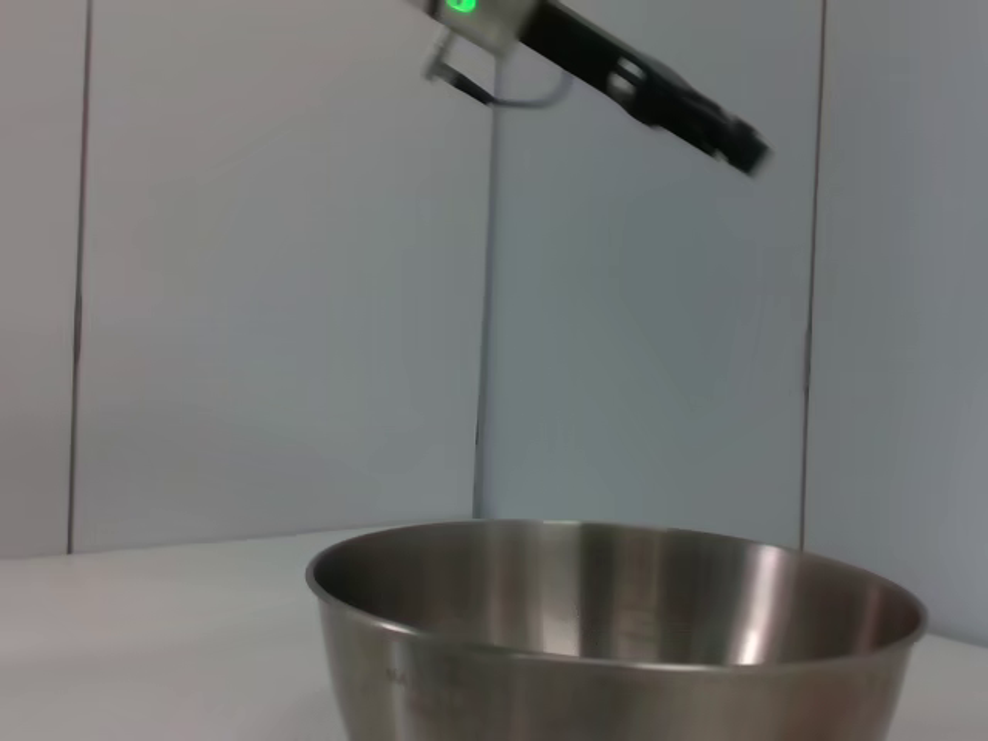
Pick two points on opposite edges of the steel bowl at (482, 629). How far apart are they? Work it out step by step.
Real size: about 19.2 cm
Opposite edges: (324, 630), (923, 630)
Size in pixels = 923 - 324 = 599 px
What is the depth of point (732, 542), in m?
0.429
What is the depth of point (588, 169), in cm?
88.5
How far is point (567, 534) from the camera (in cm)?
45.4
